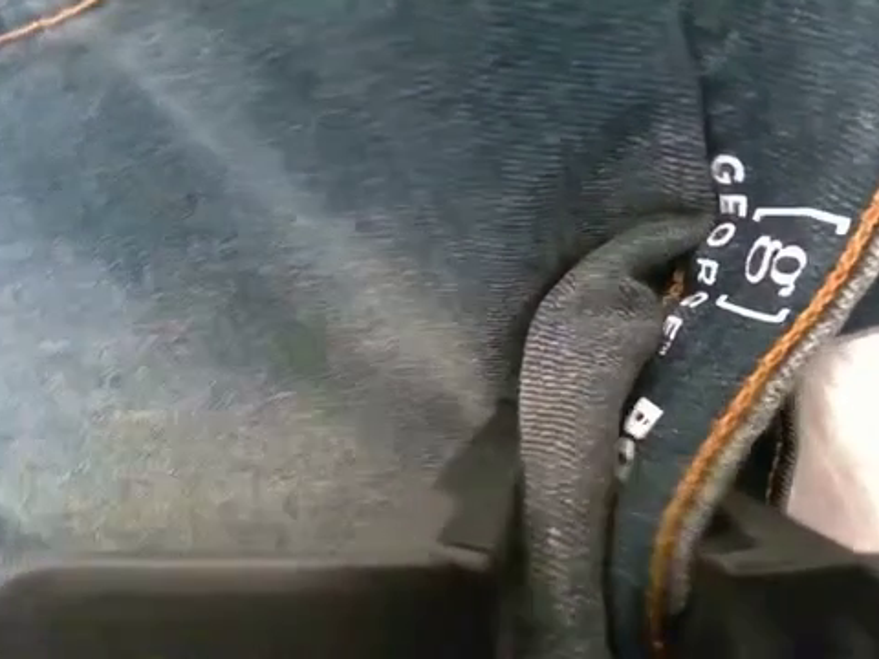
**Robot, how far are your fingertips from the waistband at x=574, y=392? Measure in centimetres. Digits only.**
1.8

